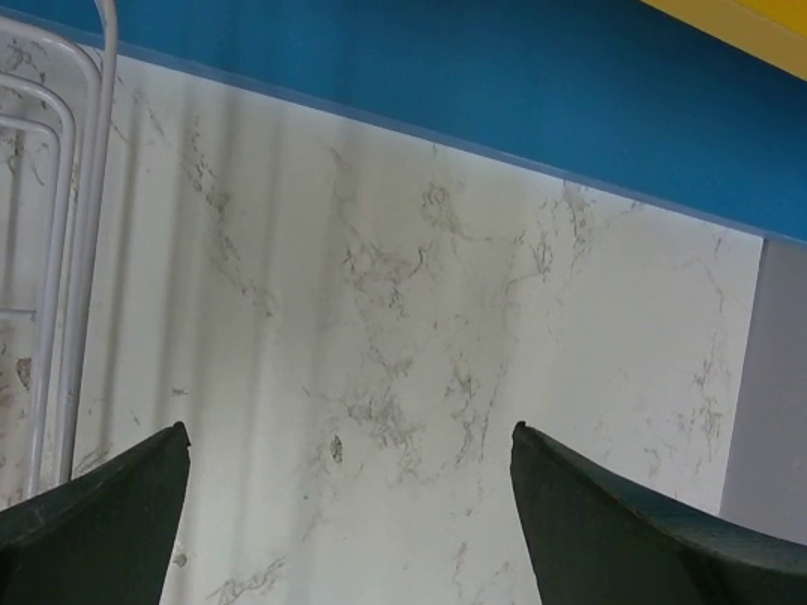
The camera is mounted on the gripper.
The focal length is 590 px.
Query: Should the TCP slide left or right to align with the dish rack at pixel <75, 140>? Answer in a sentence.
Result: For the dish rack at pixel <75, 140>, it's left.
